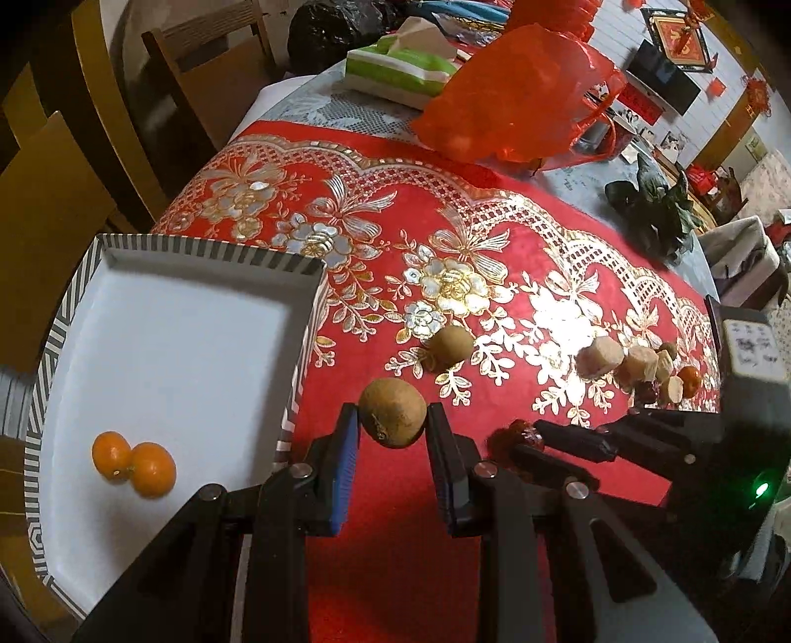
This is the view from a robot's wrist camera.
| the red plastic bag seen at (514, 103) depth | 20.9 cm |
| the brown kiwi seen at (391, 405) width across | 2.6 cm |
| the red plastic bag seen at (514, 103) to the white tray seen at (185, 344) dist | 34.4 cm |
